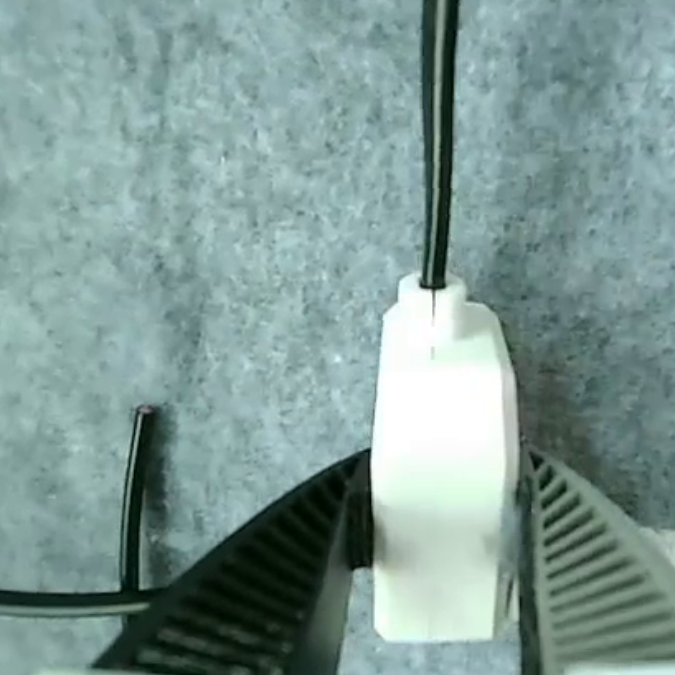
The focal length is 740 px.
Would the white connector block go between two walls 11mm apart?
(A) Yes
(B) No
B
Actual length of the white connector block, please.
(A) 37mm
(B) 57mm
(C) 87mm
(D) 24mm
B
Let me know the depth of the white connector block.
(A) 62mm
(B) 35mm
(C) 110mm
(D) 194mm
C
